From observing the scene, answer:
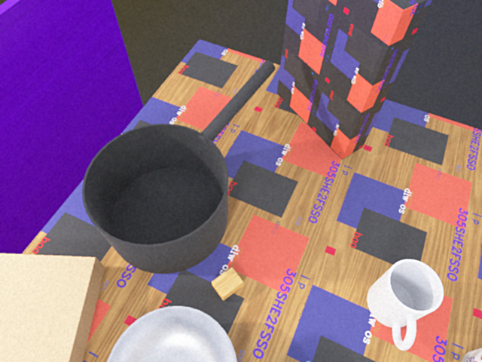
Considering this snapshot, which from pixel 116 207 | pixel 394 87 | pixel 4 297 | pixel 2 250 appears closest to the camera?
pixel 4 297

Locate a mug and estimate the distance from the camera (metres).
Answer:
(410, 292), 0.539 metres

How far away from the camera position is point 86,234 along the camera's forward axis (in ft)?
1.95

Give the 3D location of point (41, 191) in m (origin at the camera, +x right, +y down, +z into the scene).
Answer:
(-0.494, 0.025, 0.916)

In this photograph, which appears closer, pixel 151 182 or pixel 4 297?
pixel 4 297

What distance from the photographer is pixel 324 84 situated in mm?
614

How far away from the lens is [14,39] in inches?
27.61

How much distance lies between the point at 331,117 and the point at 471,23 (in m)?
1.77

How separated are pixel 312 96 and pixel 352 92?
0.10m

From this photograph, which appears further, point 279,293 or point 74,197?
point 74,197

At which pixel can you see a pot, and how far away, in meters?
(165, 189), 0.633 meters

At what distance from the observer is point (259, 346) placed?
0.51 metres

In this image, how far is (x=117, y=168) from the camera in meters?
0.59

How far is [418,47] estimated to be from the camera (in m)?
1.80

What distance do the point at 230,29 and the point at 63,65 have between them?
3.930 feet

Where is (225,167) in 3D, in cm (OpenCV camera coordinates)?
(-2.2, -2.0, 52.5)

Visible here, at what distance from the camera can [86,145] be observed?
101.3 centimetres

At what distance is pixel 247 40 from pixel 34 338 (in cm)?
164.2

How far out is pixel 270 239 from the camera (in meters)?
0.59
